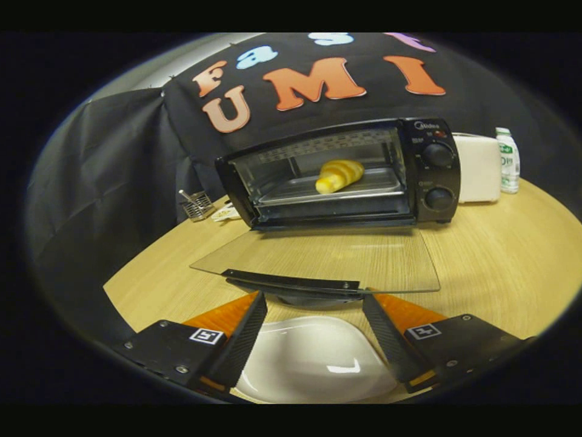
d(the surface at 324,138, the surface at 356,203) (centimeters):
12.1
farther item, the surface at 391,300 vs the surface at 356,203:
surface at 356,203
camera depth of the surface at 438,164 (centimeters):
17.0
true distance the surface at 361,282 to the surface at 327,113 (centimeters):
70.3
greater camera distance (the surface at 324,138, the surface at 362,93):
surface at 362,93
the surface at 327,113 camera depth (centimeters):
63.7
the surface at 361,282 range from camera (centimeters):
19.9
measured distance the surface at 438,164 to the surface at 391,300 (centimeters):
18.2
